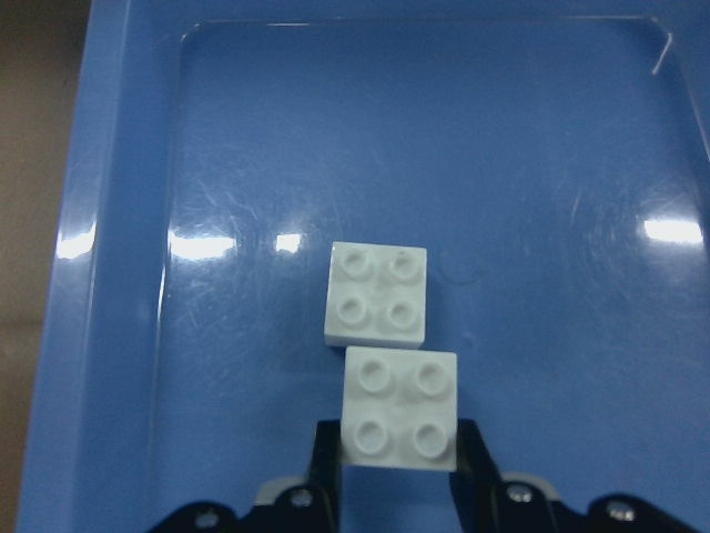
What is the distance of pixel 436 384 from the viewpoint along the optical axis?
0.476 ft

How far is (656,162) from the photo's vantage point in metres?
0.21

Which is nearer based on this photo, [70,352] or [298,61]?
[70,352]

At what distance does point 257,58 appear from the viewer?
0.22 m

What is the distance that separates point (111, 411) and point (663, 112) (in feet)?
0.78

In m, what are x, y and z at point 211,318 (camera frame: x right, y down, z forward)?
(-0.053, 0.020, 0.182)

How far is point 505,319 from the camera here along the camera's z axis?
18.4 cm

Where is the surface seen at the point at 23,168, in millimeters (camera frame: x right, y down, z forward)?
(-133, -37, 202)

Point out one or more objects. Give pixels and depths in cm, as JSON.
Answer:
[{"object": "loose block", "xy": [376, 295], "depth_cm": 16.6}, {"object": "held block", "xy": [399, 410], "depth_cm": 14.3}]

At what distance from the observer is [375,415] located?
0.468ft

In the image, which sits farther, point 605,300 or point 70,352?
point 605,300

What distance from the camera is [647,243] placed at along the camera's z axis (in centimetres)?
19.5

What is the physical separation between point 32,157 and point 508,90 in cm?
19.6

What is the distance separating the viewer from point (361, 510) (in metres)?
0.16

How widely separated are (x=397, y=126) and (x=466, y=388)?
107 mm

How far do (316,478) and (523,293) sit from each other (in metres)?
0.10

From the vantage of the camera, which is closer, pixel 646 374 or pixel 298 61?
pixel 646 374

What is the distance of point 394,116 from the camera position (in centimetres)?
21.1
